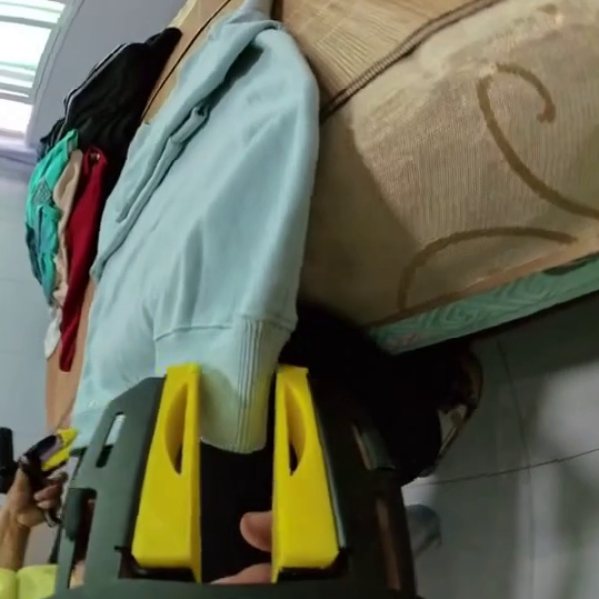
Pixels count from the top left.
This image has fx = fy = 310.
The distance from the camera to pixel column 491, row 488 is 64.2cm.
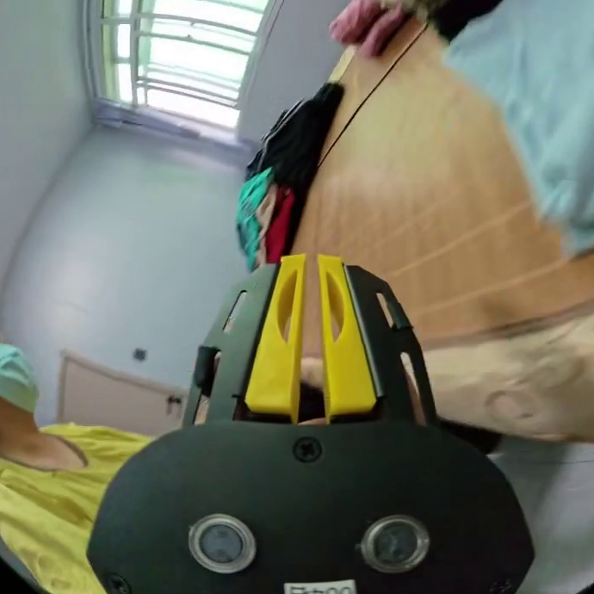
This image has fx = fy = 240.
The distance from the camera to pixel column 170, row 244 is 302.7cm.
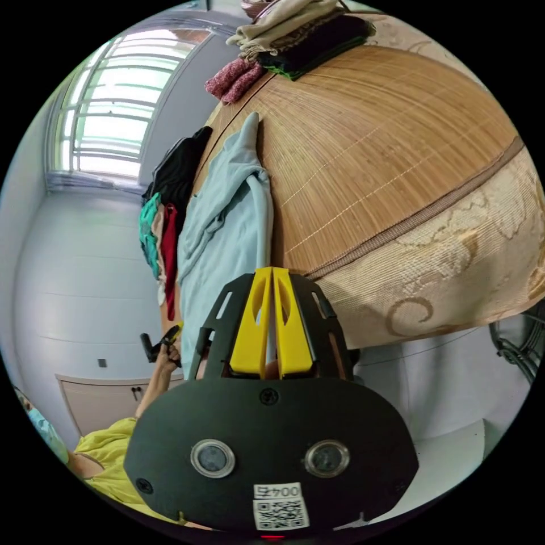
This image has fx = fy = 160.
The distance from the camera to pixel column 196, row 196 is 74.7cm.
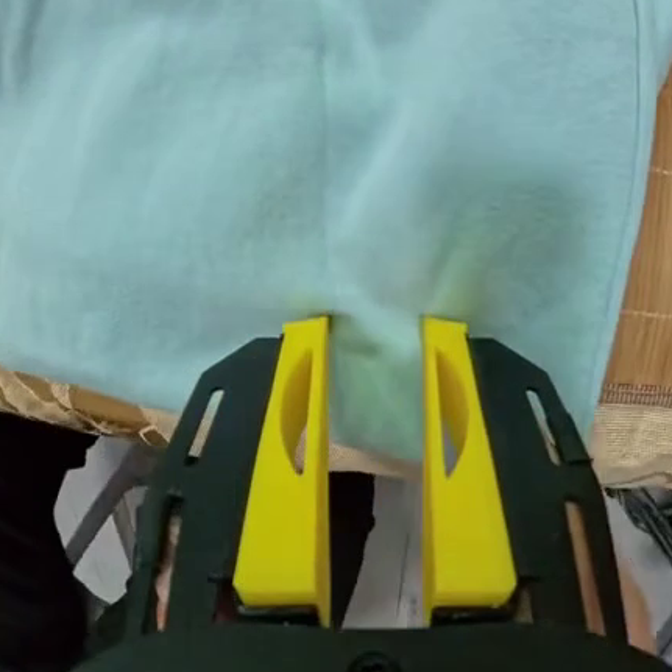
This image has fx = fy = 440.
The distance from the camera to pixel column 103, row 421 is 32.6cm.
